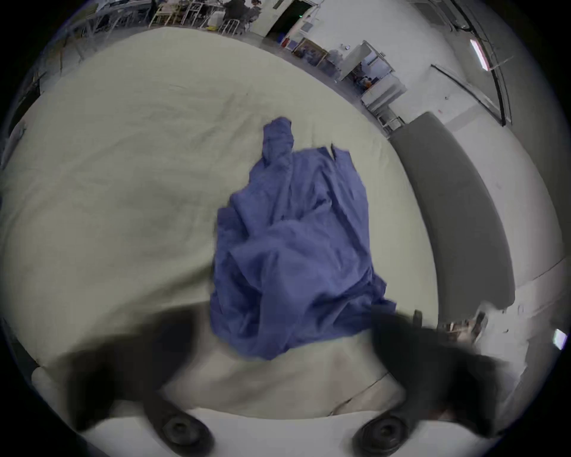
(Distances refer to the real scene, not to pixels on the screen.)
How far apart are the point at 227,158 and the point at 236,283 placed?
0.598ft

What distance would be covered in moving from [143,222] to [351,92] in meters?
7.443

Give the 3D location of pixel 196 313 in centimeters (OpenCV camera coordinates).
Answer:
(-9.3, 8.8, 14.7)

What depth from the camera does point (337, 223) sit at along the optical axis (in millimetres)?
292

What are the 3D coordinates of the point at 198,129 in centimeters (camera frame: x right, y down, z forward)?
(-14.2, -16.4, 22.4)

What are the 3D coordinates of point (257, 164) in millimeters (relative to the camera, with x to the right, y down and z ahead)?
(-44, -106, 259)

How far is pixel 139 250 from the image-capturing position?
136 millimetres

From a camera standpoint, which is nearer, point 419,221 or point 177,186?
point 177,186

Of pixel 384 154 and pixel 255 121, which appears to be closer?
pixel 255 121

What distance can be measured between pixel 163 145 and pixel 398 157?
144.3 centimetres

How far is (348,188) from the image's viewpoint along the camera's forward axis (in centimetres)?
36.5

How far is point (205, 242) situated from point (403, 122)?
7039 mm

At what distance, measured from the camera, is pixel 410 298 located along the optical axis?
411 millimetres

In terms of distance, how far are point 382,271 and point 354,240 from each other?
0.155 metres

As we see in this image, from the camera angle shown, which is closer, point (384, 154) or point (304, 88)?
point (304, 88)

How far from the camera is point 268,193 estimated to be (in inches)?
9.46

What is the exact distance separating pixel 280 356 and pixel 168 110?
42.1cm

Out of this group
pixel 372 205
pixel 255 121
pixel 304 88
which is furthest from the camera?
pixel 304 88

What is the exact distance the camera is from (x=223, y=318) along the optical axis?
0.153 m

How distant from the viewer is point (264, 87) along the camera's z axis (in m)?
0.383

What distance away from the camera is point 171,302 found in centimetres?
13.7

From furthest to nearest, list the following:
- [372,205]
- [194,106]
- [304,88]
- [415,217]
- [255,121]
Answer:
[415,217] > [304,88] > [372,205] > [255,121] > [194,106]

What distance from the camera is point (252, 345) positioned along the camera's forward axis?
5.75 inches
